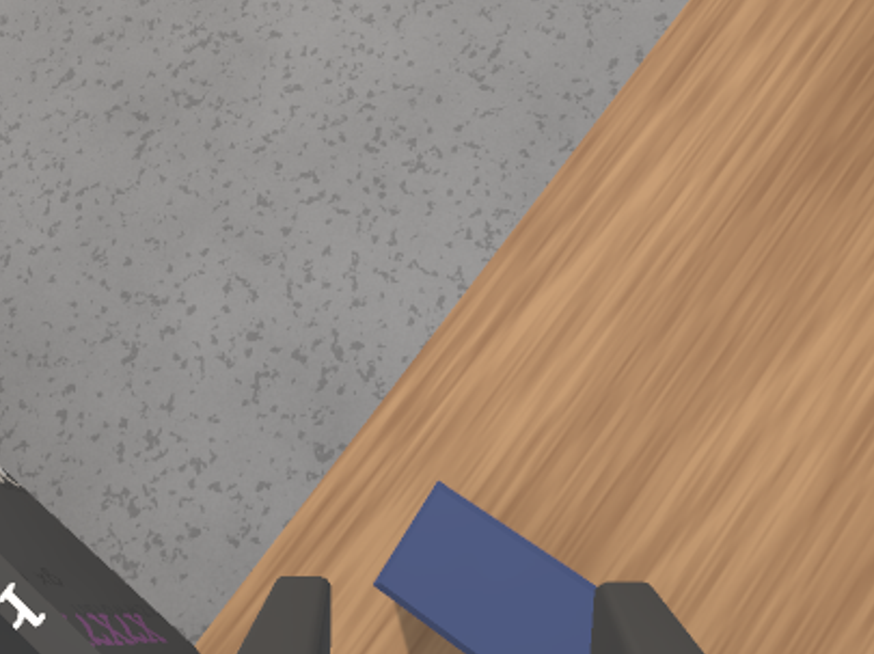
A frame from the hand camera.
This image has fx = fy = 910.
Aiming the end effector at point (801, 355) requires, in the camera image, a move up.
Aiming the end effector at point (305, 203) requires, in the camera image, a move up.
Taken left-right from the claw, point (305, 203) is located 0.03 metres left.
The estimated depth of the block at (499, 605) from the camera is 0.15 metres.
